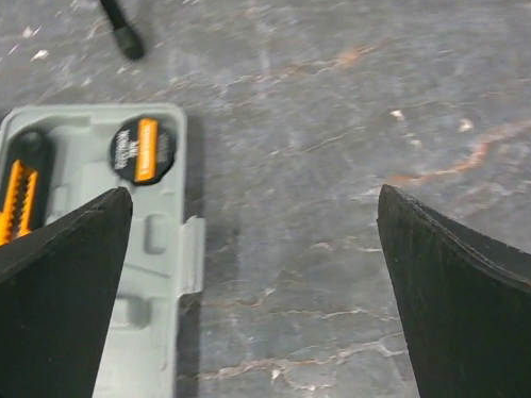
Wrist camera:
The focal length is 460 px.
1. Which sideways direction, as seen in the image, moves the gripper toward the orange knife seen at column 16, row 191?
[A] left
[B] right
A
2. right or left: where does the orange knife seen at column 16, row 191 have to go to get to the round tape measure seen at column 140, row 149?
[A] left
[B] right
B
